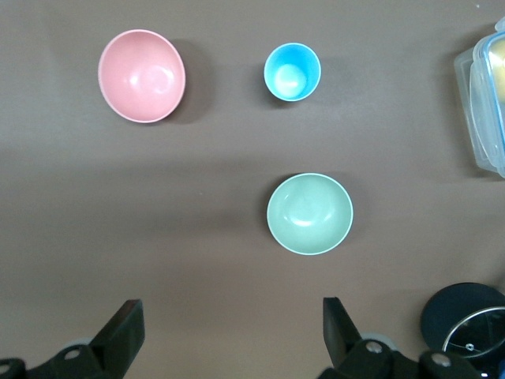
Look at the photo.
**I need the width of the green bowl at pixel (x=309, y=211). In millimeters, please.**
138 millimeters.

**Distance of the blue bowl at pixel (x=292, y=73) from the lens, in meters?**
0.485 meters.

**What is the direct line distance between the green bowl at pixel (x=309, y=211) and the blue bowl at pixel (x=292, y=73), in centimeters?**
22.9 centimeters.

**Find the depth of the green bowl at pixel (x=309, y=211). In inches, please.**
20.8 inches.

